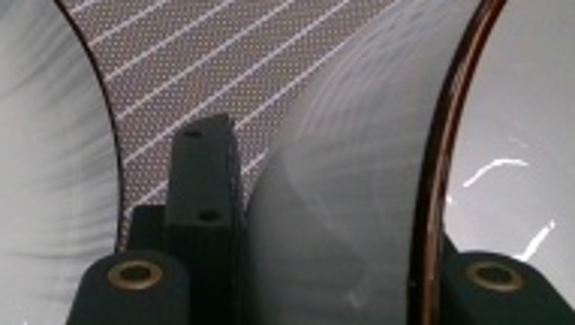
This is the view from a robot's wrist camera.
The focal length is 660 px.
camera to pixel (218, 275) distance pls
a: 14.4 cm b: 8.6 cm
b
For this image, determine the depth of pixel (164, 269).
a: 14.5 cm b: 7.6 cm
b
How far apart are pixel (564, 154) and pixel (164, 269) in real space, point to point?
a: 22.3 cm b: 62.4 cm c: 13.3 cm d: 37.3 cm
c
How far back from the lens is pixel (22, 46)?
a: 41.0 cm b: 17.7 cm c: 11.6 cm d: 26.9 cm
b
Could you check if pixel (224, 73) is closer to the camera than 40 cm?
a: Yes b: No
a
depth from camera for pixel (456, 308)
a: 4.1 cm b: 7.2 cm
b
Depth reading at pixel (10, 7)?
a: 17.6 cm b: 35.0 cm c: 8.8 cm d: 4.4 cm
a
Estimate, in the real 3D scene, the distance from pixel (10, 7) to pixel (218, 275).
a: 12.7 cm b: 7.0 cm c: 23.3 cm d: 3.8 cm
a
